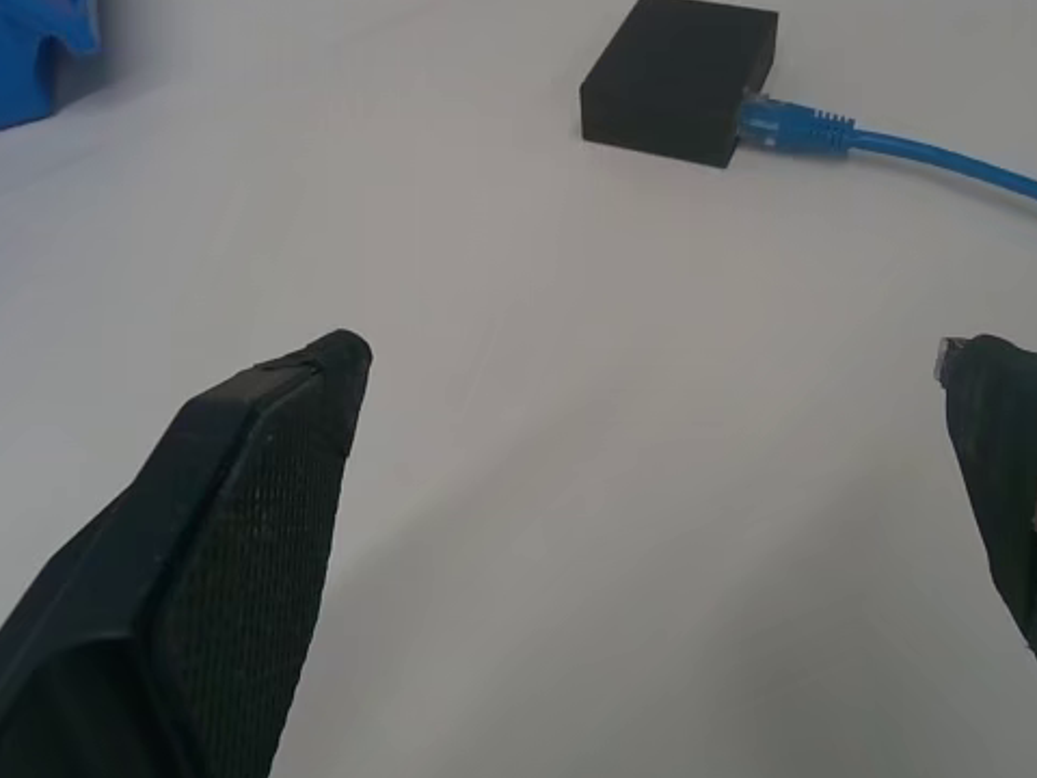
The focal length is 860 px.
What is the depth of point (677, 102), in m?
0.228
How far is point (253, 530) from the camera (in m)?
0.069
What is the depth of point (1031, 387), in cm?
8.0
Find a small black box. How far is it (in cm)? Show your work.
Pixel: (664, 94)
Edges: (600, 60), (757, 92)
Apparent span = sqrt((757 - 600)**2 + (92 - 60)**2) = 160 px
Actual span ~ 4.5 cm
Depth = focal length * actual span / apparent span = 860 * 4.5 / 160 = 24.2 cm
